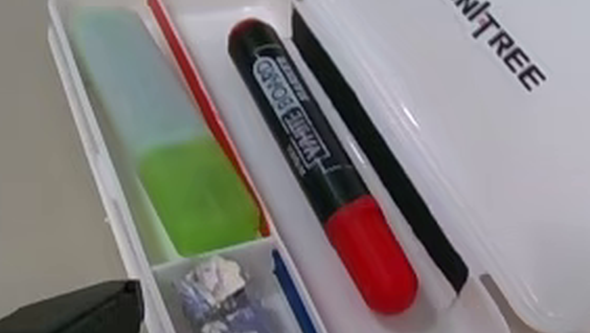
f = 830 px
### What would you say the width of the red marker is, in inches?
0.7 inches

